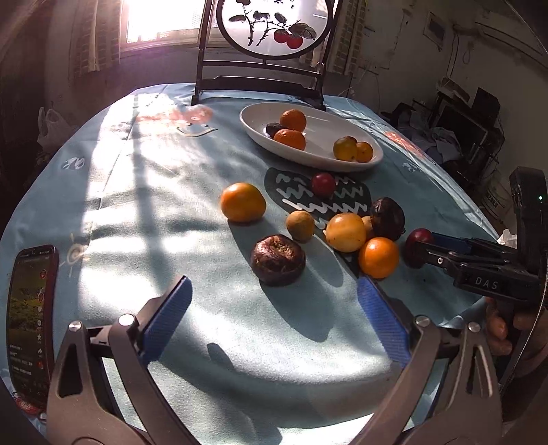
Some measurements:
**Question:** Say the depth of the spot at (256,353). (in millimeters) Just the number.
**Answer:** 118

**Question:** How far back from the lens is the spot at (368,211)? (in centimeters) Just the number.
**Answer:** 24.9

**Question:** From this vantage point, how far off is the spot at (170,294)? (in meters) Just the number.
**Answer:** 0.088

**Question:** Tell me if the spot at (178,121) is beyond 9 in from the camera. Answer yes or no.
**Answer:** Yes.

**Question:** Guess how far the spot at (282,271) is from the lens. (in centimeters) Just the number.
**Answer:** 14.8

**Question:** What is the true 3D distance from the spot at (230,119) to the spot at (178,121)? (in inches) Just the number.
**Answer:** 4.0

